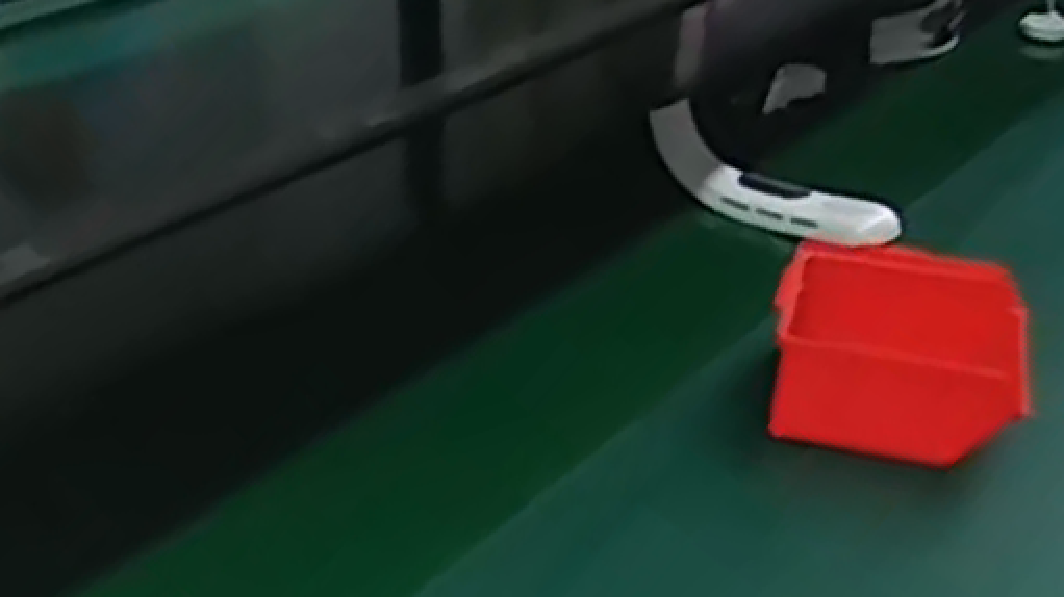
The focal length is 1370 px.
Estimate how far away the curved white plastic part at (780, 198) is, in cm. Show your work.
Opposite edges: (648, 114), (891, 242)
Physical size ≈ 20.1 cm
Size in the image = √((891 − 648)² + (242 − 114)²) = 275 px
Distance from the camera = focal length × physical size / size in the image = 1370 × 20.1 / 275 = 100.1 cm
